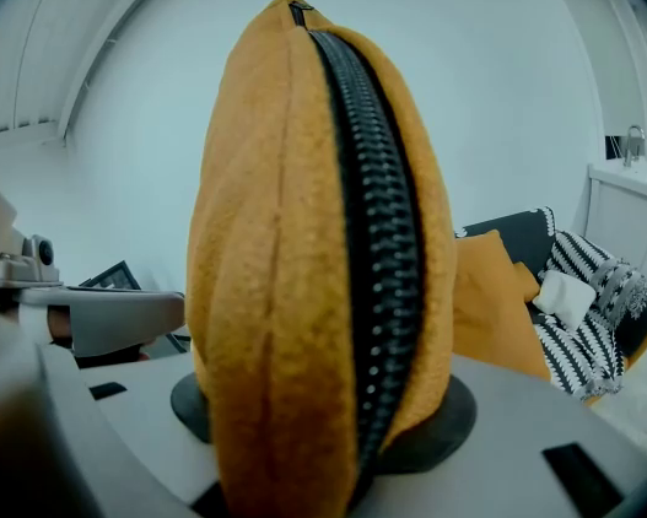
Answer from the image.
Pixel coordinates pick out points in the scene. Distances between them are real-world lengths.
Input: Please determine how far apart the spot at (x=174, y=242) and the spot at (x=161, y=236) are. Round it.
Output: 14 cm.
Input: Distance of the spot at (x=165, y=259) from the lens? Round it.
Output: 108 cm.
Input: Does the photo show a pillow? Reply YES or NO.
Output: YES.
